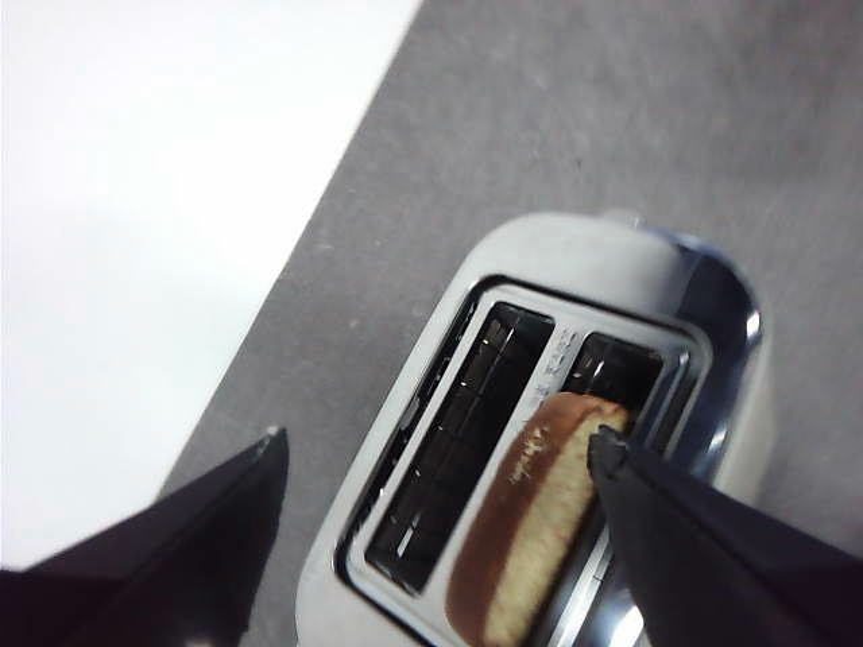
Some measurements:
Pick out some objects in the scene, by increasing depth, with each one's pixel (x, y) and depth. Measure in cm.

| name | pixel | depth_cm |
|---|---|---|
| bread slice | [534, 506] | 24.3 |
| silver toaster | [660, 325] | 26.7 |

